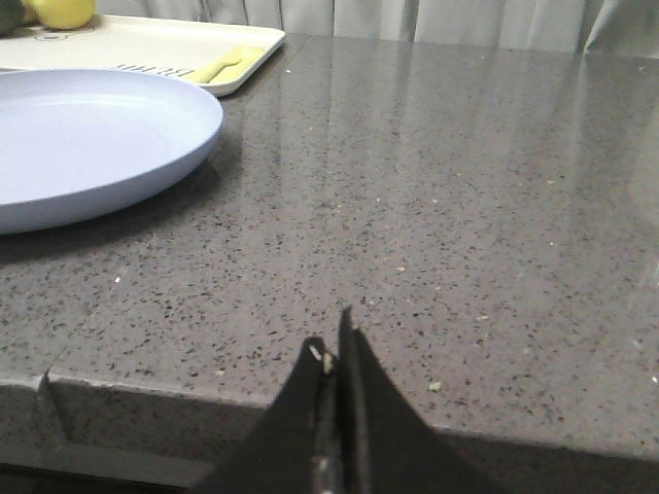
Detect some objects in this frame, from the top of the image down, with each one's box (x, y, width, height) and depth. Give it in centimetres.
white tray: [0, 15, 285, 81], 59.2 cm
yellow spatula: [181, 46, 61, 37], 49.2 cm
yellow spatula: [209, 46, 56, 38], 56.0 cm
light blue plate: [0, 69, 223, 165], 34.5 cm

